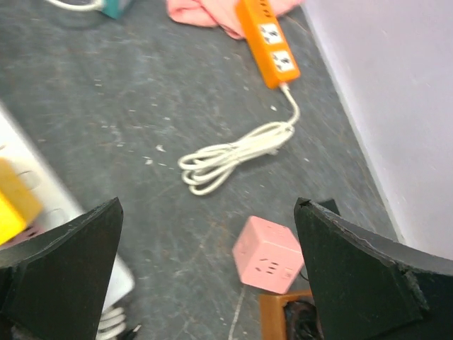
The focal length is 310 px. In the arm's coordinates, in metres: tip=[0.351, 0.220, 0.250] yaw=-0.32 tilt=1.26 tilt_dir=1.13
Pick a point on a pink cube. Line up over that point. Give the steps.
Pink cube: at (268, 255)
Where the gripper would land: (136, 249)
Error right in the picture: about 0.132 m
Error up in the picture: about -0.008 m
Picture right, in the arm's axes = (cos(yaw), sin(yaw)) = (cos(-0.32), sin(-0.32)) = (0.949, -0.315)
Picture up, in the arm's axes = (-sin(yaw), cos(yaw)) = (0.315, 0.949)
Move = error right * picture right + error up * picture up = 0.132 * (0.949, -0.315) + (-0.008) * (0.315, 0.949) = (0.123, -0.049) m
Target = tip + move = (0.351, 0.220) + (0.123, -0.049) = (0.474, 0.171) m
Distance to move = sqrt(0.123^2 + (-0.049)^2) = 0.132 m
Lined up already (within 0.02 m)? 0.132 >= 0.02, so no
